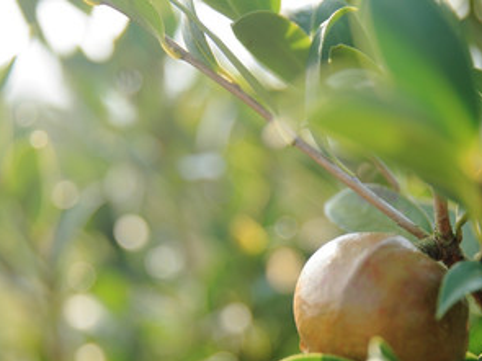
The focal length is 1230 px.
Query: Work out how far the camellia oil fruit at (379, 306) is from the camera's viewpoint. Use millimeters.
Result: About 265 millimeters from the camera.
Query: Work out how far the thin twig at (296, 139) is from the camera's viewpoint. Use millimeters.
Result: About 280 millimeters from the camera.
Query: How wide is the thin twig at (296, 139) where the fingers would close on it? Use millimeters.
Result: About 2 millimeters.
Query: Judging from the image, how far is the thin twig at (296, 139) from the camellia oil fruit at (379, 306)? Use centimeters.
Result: I'd say 4.5 centimeters.
